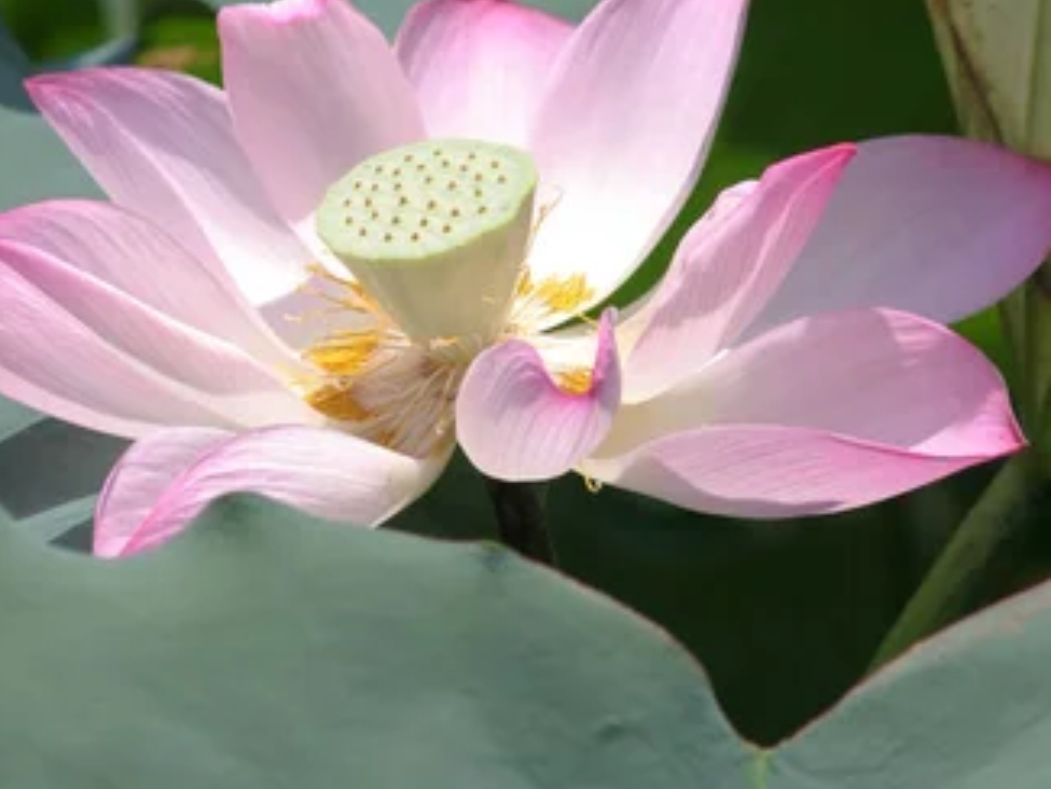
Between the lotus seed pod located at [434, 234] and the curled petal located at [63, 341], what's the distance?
3.0 inches.
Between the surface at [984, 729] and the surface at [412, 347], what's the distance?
6.1 inches.
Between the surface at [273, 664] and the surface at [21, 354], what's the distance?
3.6 inches.
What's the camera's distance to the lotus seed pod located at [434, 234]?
31.7 inches.
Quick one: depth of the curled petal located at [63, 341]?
31.2 inches.
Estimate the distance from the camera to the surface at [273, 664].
29.2 inches.
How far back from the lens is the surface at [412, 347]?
33.0 inches.
